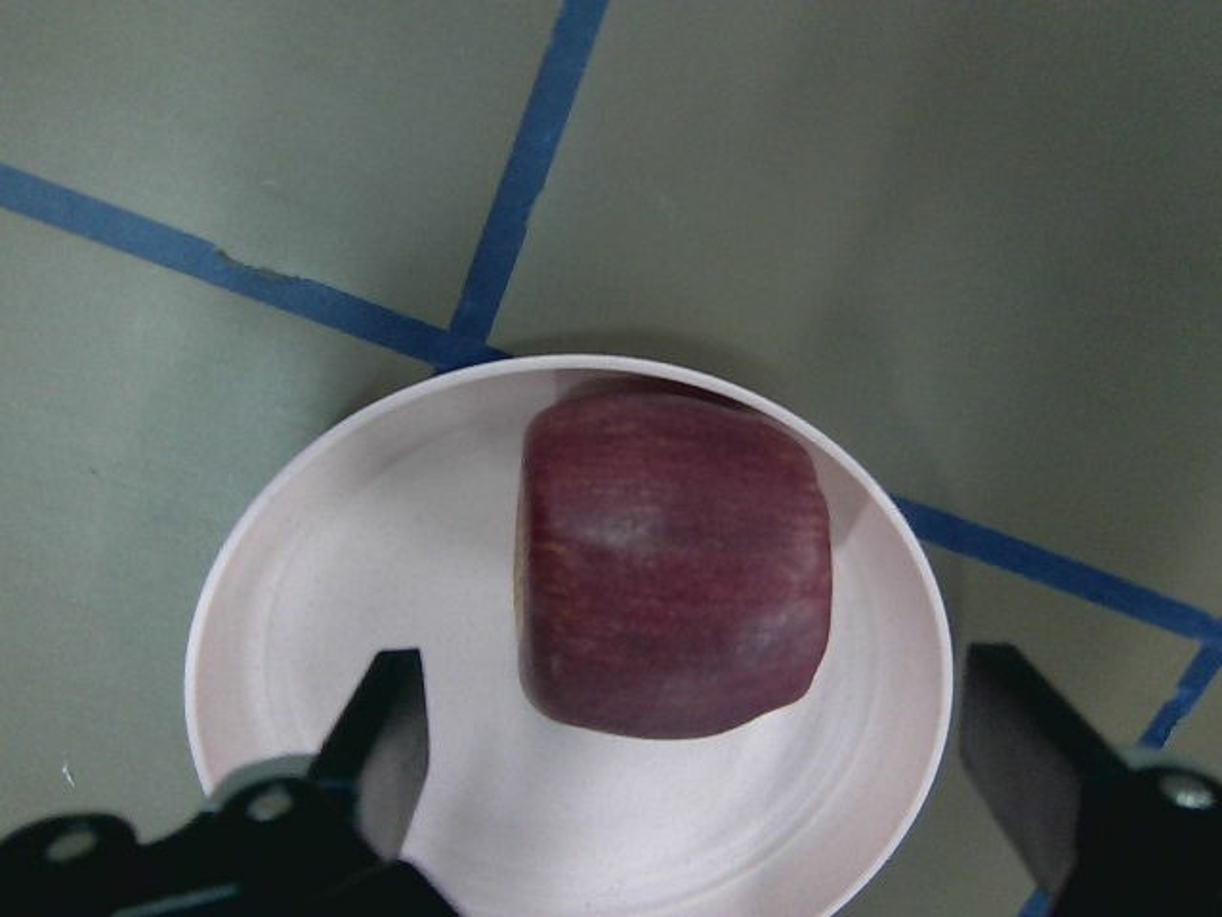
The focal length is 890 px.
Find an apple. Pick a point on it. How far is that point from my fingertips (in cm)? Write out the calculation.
Where the fingertips would meet: at (690, 672), depth ≈ 15.9 cm
Apple: at (676, 545), depth ≈ 16.9 cm
Ahead = object depth - fingertip depth = 16.9 - 15.9 = 1.0 cm
Right of the fingertips ≈ -0.2 cm
Down from the fingertips ≈ -2.2 cm
Straight-line distance = √(ahead² + right² + down²) = √(1.0² + (-0.2)² + (-2.2)²) = 2.4 cm
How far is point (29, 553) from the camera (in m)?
0.239
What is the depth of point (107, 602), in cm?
24.5
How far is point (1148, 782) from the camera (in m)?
0.103
